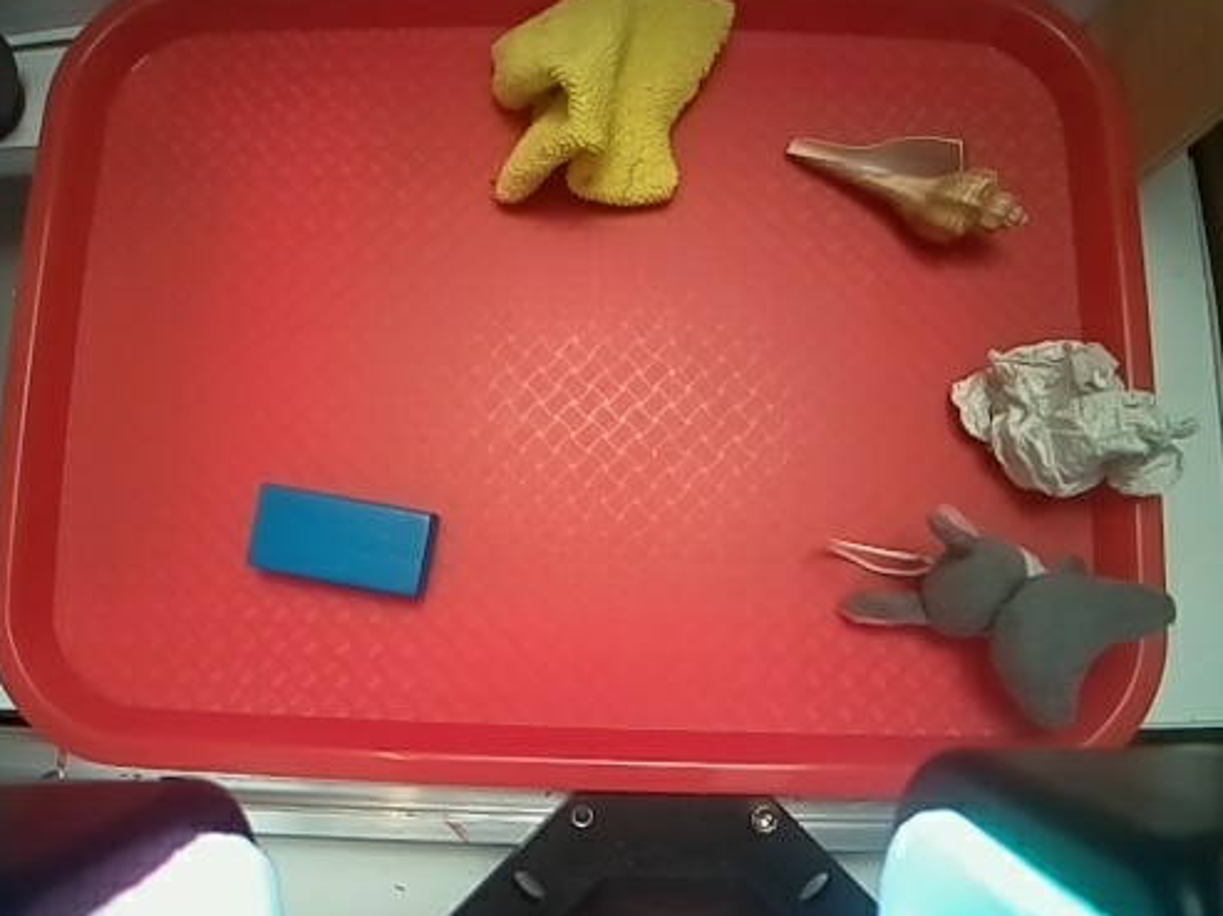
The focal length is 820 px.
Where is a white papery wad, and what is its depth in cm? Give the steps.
Pixel: (1062, 418)
Edges: (1022, 487), (1117, 365)
Size in pixels = √((1117 − 1022)² + (487 − 365)²) = 155 px
Physical size ≈ 5.5 cm
Distance from the camera = focal length × physical size ÷ size in pixels = 820 × 5.5 ÷ 155 = 29.1 cm
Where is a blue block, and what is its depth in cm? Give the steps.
Pixel: (346, 539)
Edges: (253, 525), (431, 558)
Size in pixels = √((431 − 253)² + (558 − 525)²) = 181 px
Physical size ≈ 6.9 cm
Distance from the camera = focal length × physical size ÷ size in pixels = 820 × 6.9 ÷ 181 = 31.3 cm
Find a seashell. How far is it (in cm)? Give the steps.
Pixel: (919, 187)
Edges: (890, 209), (934, 137)
Size in pixels = √((934 − 890)² + (209 − 137)²) = 84 px
Physical size ≈ 3.4 cm
Distance from the camera = focal length × physical size ÷ size in pixels = 820 × 3.4 ÷ 84 = 33.2 cm
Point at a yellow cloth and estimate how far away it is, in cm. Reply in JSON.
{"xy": [606, 85], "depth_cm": 30.1}
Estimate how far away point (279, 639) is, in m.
0.308
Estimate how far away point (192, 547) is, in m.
0.312
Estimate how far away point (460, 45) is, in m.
0.330
